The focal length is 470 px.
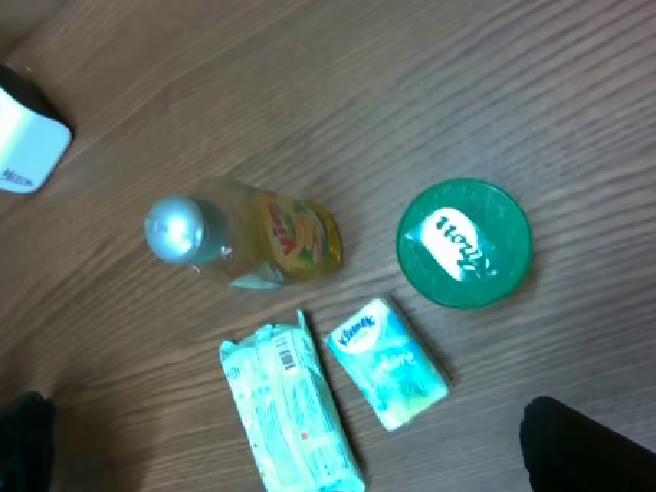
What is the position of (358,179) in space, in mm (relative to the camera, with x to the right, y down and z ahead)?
(22, -49, 342)

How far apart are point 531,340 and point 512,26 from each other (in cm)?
20.1

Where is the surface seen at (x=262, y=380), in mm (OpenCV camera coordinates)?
(-49, 100, 343)

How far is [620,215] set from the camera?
28.3cm

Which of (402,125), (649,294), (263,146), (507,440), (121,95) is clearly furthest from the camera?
(121,95)

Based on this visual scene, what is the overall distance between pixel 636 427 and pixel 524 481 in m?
0.07

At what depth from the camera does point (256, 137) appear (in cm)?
37.4

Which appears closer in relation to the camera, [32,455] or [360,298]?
[32,455]

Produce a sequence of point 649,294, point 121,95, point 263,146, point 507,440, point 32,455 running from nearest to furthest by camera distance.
point 32,455 < point 649,294 < point 507,440 < point 263,146 < point 121,95

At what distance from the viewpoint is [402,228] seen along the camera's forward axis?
24.6cm

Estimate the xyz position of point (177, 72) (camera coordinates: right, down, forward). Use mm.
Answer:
(-133, -153, 405)

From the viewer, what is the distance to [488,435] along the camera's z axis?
30.5cm

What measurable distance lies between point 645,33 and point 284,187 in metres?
0.25

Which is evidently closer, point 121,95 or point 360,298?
point 360,298

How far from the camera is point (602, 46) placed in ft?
0.95

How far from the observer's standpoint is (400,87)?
1.093 feet

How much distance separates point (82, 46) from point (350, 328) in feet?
1.27

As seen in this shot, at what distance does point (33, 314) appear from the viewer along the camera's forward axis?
1.520 feet

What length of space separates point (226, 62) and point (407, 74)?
15.5 cm

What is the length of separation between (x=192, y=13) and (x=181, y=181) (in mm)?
148

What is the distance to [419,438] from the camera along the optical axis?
0.32 metres

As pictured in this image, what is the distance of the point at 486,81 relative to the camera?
0.31 meters
